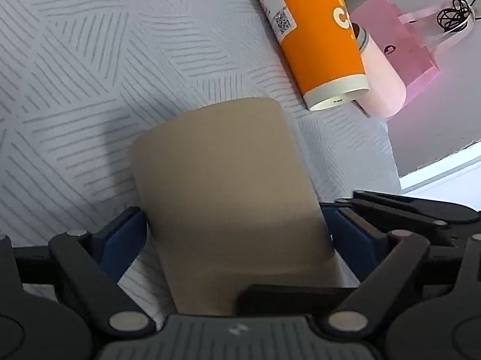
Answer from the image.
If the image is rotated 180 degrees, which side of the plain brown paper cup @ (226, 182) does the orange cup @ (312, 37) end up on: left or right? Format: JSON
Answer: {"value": "left"}
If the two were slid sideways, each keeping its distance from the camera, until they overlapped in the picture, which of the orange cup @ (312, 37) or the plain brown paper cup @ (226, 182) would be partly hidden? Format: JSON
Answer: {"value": "the orange cup"}
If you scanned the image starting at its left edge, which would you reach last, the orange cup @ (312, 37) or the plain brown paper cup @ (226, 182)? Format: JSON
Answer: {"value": "the orange cup"}
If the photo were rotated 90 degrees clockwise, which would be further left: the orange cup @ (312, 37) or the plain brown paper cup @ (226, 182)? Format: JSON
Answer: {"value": "the plain brown paper cup"}
